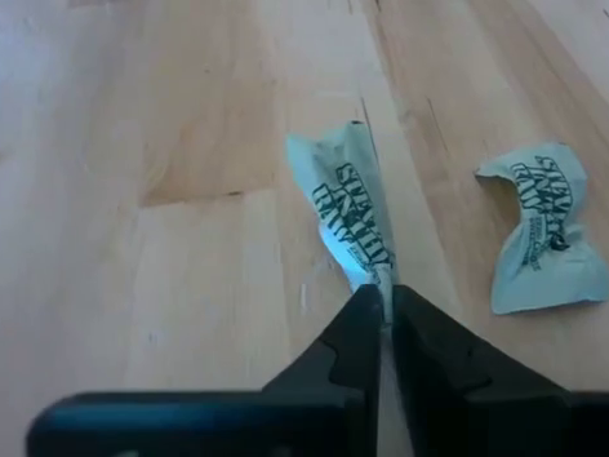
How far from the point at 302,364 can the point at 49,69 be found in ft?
0.550

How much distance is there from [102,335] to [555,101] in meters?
0.154

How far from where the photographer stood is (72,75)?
169 millimetres

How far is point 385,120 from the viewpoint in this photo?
0.449 feet

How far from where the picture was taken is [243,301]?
0.366 feet

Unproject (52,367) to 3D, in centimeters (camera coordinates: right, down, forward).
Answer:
(-6.2, 3.4, 11.0)

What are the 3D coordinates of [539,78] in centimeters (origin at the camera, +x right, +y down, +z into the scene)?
(8.2, -5.3, 13.8)

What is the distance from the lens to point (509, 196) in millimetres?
116

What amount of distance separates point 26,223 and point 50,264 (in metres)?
0.019

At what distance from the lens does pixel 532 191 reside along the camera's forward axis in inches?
4.32

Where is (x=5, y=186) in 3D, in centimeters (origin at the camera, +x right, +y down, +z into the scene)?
(-9.5, -1.3, 14.4)

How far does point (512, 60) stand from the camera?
14.4 centimetres

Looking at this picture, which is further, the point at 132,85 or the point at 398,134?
the point at 132,85

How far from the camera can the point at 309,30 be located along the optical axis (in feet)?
0.547

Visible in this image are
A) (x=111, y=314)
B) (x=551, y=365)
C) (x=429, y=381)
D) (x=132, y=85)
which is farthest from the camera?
(x=132, y=85)

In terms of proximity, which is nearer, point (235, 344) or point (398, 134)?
point (235, 344)

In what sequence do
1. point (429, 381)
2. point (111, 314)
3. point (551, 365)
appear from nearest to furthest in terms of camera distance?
point (429, 381), point (551, 365), point (111, 314)

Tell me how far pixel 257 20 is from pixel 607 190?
144 millimetres

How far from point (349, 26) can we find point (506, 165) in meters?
0.088

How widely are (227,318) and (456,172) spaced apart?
78 millimetres

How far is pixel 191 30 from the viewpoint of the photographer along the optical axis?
0.175 meters

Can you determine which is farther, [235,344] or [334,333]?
[235,344]

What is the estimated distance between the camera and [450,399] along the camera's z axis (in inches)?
2.33
